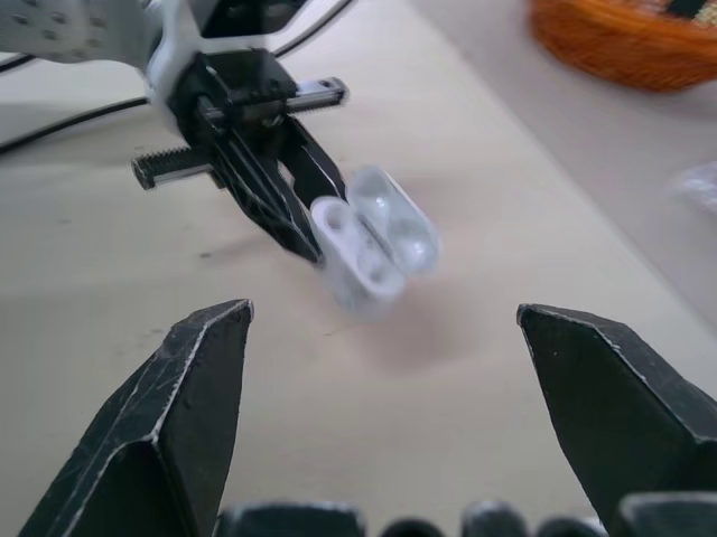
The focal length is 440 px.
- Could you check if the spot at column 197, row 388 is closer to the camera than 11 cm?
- yes
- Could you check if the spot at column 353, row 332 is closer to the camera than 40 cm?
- yes
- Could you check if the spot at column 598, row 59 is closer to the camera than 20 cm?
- no
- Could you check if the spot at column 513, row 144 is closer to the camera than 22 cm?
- no
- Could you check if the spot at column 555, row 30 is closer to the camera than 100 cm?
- yes
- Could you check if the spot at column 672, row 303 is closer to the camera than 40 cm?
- yes
